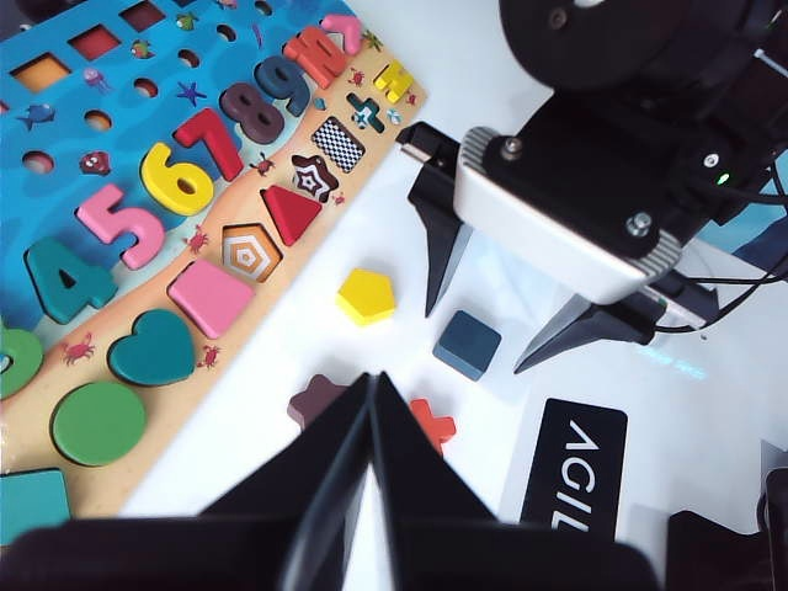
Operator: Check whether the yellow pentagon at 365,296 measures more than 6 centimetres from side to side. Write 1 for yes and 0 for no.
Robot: 0
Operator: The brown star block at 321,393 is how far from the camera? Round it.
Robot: About 30 centimetres
